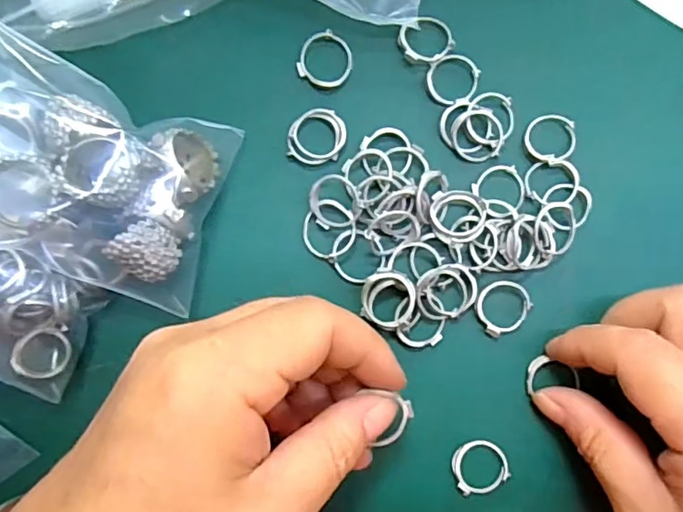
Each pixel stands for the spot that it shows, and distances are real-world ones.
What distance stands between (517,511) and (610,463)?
0.160ft

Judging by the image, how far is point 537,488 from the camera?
225 millimetres

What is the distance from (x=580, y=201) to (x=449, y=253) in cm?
6.0

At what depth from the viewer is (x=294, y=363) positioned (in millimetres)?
157

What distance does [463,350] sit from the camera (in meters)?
0.229

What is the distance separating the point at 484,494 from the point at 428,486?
2.3 cm

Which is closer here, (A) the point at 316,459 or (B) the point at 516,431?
(A) the point at 316,459

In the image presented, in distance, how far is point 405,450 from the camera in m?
0.226

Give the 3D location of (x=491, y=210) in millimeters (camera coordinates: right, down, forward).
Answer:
(61, -18, 227)

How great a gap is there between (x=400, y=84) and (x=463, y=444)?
149mm

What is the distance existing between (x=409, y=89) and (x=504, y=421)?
0.464 feet

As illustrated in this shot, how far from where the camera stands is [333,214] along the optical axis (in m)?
0.231

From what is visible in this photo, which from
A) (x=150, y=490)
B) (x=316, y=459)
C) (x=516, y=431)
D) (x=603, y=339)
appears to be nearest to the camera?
(x=150, y=490)

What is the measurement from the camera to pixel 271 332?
0.513ft

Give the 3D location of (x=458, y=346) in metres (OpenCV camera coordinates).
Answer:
(0.048, 0.037, 0.228)

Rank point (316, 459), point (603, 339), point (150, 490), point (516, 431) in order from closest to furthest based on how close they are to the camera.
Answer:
point (150, 490), point (316, 459), point (603, 339), point (516, 431)

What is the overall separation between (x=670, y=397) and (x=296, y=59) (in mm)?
185

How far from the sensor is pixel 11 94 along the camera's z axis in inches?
8.20

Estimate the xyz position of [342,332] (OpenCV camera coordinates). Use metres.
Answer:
(0.000, 0.023, 0.167)

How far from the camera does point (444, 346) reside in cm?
22.8

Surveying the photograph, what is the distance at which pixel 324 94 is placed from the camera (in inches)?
9.29

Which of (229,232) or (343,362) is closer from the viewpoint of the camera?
(343,362)

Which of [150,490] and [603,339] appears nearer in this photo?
[150,490]
